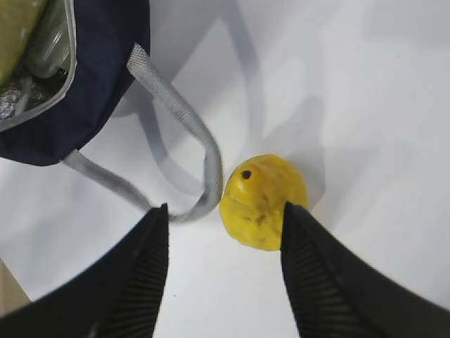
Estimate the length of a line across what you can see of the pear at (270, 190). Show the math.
Physical size ≈ 7.3 cm
Opposite edges: (236, 239), (289, 163)
Size in the image = √((289 - 236)² + (239 - 163)²) = 93 px
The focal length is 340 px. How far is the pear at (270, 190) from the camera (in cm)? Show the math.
Depth = focal length × physical size / size in the image = 340 × 7.3 / 93 = 26.7 cm
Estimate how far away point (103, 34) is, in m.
0.262
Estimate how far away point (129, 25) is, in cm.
25.3
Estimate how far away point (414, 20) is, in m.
0.285
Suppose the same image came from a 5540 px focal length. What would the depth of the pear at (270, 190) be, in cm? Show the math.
Depth = focal length × physical size / size in the image = 5540 × 7.3 / 93 = 434.9 cm
